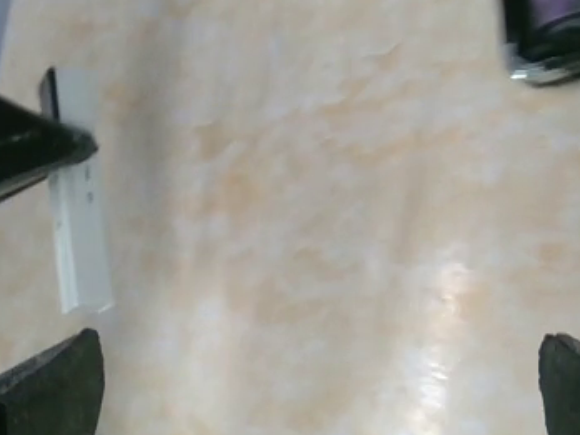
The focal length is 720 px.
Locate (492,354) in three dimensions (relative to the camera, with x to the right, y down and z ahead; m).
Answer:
(0.104, 0.070, 0.361)

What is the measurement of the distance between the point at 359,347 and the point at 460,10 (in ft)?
0.65

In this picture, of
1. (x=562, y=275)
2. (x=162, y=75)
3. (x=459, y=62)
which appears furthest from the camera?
(x=162, y=75)

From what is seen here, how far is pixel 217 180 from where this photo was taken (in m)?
0.51

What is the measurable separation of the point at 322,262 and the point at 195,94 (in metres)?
0.18

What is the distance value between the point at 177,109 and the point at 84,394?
0.43 meters

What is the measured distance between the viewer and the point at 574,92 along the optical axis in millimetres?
352

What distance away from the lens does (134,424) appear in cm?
53.6

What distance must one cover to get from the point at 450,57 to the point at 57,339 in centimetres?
40.2

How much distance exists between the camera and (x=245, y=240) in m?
0.49

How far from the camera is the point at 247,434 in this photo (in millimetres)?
462

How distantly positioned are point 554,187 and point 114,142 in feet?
1.21

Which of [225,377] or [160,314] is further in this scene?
[160,314]

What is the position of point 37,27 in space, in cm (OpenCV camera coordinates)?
(-23.4, -17.7, 69.5)

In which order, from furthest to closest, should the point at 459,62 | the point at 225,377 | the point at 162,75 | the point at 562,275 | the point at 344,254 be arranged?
the point at 162,75 → the point at 225,377 → the point at 344,254 → the point at 459,62 → the point at 562,275

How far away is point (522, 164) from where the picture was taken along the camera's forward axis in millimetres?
365

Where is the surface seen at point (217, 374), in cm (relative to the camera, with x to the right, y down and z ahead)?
(-4.8, 10.6, 48.7)

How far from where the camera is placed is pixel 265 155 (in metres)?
0.48

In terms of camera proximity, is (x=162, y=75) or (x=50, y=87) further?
(x=162, y=75)

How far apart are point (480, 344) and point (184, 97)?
29.5 cm

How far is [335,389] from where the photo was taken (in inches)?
16.64

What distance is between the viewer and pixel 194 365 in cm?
50.2

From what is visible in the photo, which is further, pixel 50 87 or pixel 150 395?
pixel 150 395
